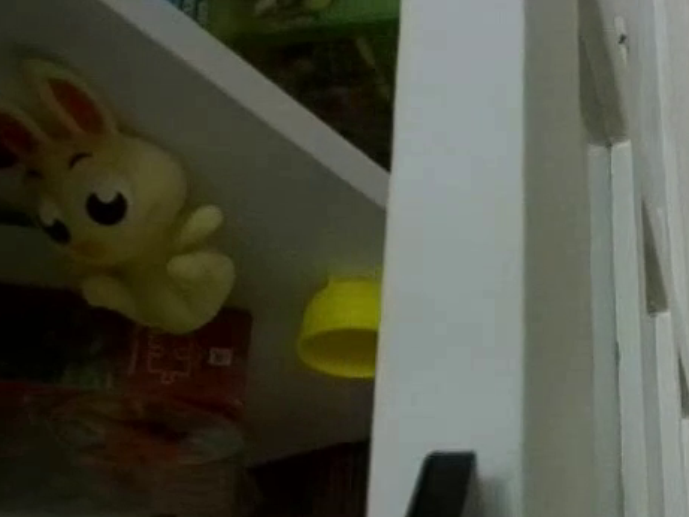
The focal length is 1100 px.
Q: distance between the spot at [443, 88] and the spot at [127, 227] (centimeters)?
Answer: 25.0 cm
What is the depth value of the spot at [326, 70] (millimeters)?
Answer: 651 mm
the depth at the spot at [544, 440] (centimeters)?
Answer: 16.4 cm
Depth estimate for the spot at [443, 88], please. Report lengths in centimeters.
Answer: 19.5 cm
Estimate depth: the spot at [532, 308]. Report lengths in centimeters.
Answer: 17.1 cm
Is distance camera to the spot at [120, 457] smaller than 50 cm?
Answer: nope
